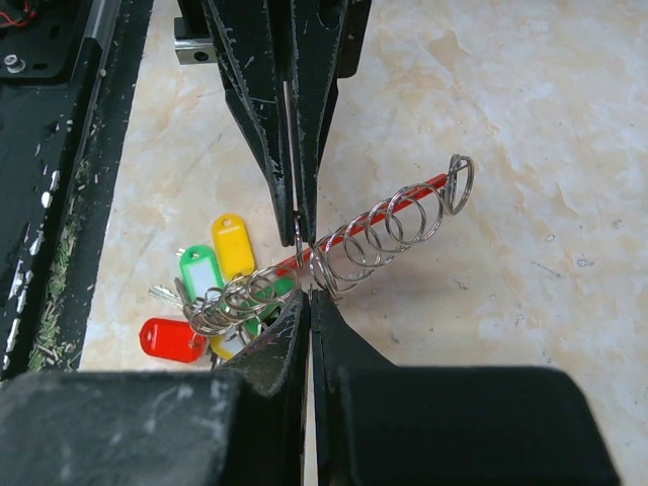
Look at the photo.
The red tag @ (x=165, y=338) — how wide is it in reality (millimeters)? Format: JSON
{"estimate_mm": 22}

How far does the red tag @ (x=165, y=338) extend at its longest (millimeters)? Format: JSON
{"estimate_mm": 39}

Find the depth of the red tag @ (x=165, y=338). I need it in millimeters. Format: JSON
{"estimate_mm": 224}

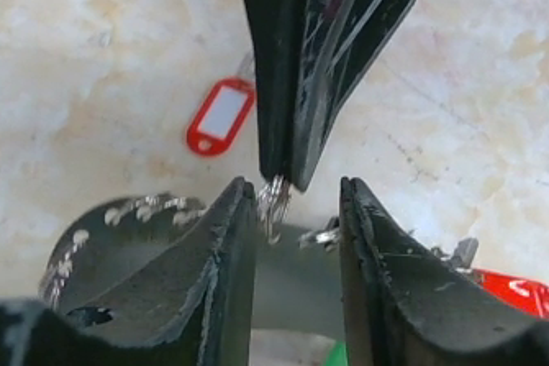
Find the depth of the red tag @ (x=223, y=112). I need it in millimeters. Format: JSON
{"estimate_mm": 314}

